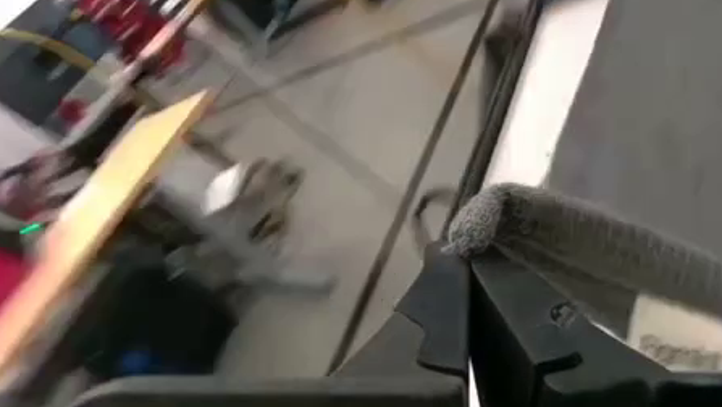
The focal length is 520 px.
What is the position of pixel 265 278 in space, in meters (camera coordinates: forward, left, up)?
(2.424, 0.421, -0.335)

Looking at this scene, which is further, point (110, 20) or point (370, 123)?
point (110, 20)

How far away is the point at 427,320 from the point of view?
0.231 feet

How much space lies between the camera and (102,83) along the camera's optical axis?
2789 mm

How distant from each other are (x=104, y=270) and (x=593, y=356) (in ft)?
8.16

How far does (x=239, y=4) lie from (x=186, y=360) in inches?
130.27

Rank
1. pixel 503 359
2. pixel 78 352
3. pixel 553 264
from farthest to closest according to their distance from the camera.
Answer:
pixel 78 352
pixel 553 264
pixel 503 359

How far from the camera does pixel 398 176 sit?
2334 mm

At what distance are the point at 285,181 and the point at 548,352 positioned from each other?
300.3cm

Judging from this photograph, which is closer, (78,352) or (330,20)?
(78,352)

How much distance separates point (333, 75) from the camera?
3599mm

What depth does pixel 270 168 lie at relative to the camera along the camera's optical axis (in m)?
3.10

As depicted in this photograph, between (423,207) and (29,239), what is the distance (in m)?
1.40

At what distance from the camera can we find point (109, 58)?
9.575ft

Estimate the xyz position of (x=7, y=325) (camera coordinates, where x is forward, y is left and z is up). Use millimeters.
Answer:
(1638, 1026, -354)

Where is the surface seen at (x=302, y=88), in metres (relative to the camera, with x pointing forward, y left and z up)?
(3.823, 0.413, 0.841)

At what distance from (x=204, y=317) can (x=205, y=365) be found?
209 mm

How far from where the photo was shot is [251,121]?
4105mm

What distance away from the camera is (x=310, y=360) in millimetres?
1984

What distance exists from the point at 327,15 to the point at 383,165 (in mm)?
2584

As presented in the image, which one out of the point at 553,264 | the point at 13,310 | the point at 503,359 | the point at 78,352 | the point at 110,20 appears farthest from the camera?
the point at 110,20

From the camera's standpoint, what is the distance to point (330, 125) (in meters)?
3.13
